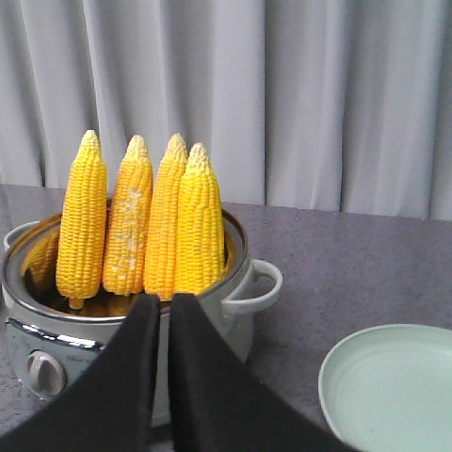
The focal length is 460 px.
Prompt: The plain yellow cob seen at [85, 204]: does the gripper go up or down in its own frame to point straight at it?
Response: down

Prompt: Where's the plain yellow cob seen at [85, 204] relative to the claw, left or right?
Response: left

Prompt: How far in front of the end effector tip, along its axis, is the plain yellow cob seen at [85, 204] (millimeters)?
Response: 360mm

